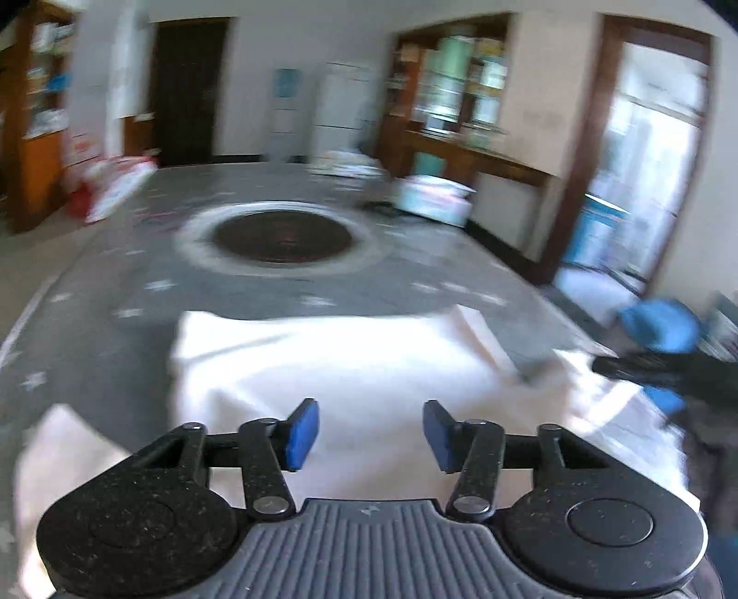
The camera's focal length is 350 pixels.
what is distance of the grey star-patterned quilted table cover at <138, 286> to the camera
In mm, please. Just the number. 325
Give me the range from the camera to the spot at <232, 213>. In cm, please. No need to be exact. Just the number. 55
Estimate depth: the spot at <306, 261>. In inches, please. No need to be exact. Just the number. 17
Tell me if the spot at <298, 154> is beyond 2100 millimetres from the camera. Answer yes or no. Yes.
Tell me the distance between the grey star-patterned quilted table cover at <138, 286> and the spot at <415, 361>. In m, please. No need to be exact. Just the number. 0.32
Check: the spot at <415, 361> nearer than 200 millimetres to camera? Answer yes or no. No.
